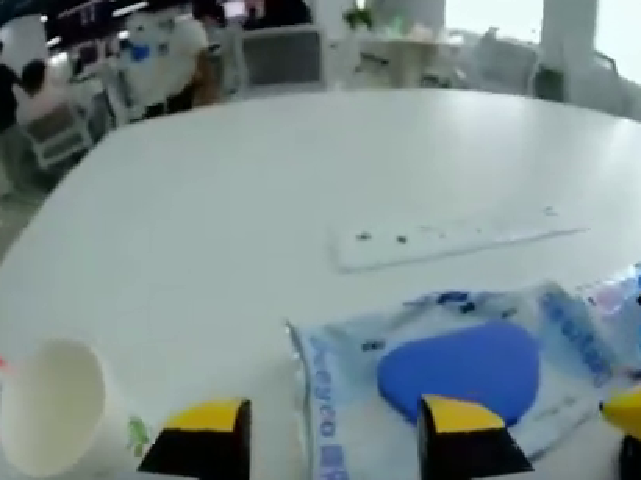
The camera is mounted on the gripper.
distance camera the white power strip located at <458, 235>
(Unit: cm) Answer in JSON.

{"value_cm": 28.7}

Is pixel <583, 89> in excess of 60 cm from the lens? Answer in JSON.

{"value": true}

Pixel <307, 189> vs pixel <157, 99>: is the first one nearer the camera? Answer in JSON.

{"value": true}

